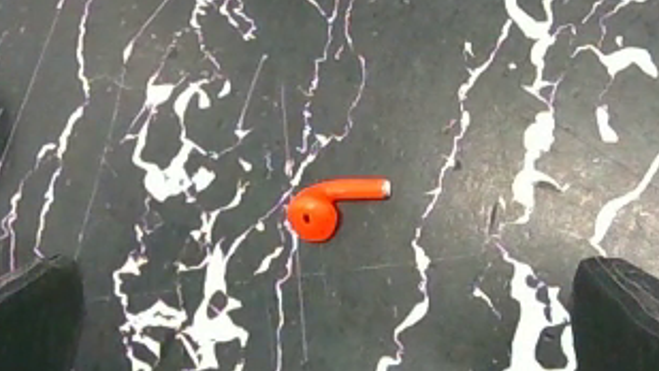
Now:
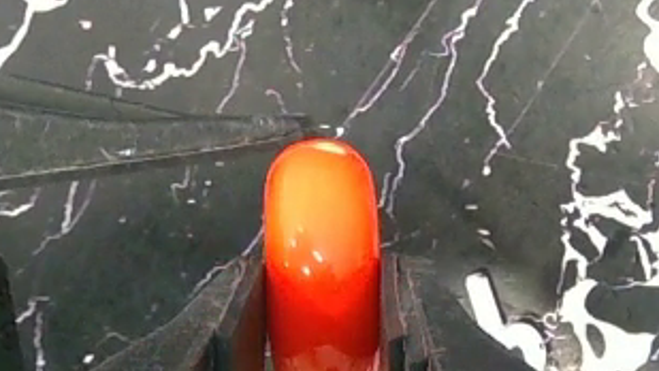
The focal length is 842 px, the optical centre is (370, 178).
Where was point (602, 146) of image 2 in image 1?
[136, 270]
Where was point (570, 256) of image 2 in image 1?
[137, 367]
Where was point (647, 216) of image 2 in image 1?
[182, 315]
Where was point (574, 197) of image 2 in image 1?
[127, 318]
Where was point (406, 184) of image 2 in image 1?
hidden
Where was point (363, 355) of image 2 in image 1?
out of view
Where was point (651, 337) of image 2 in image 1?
out of view
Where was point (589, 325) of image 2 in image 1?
out of view
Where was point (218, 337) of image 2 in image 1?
on the gripper
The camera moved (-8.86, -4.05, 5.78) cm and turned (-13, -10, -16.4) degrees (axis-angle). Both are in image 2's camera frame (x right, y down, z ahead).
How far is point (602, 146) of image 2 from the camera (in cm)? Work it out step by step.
Same point in image 1: (136, 270)
Lens distortion: small
With the camera's turn undone = (136, 270) rotated by (13, 10, 16.4) degrees = (297, 33)
Shift in x = 297 - 602 = -305 px
Pixels from centre = 297 - 370 = -73 px
Depth = (focal length * move right - pixels from centre * move ahead) / shift = (842 * (-8.86) - (-73) * 5.78) / (-305) = (-7460.12 - (-421.94)) / (-305) = -7038.18 / (-305) = 23.1 cm
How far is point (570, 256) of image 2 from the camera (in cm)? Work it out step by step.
Same point in image 1: (137, 367)
Lens distortion: small
With the camera's turn undone = (137, 367) rotated by (13, 10, 16.4) degrees = (276, 123)
Shift in x = 276 - 570 = -294 px
Pixels from centre = 276 - 370 = -94 px
Depth = (focal length * move right - pixels from centre * move ahead) / shift = (842 * (-8.86) - (-94) * 5.78) / (-294) = (-7460.12 - (-543.32)) / (-294) = -6916.8 / (-294) = 23.5 cm
